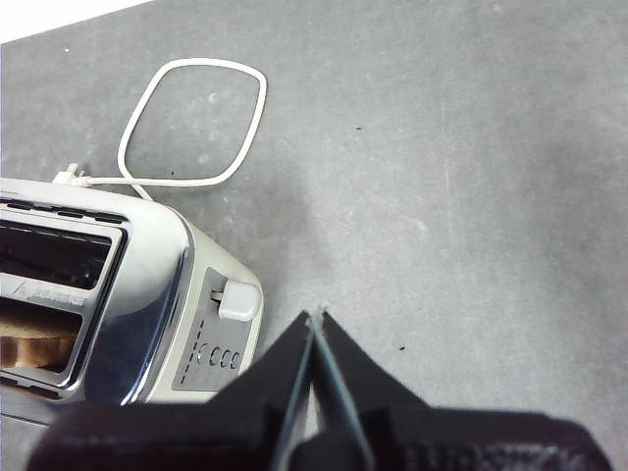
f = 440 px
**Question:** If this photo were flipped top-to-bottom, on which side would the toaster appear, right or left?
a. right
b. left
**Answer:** b. left

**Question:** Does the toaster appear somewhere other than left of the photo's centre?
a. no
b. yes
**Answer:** a. no

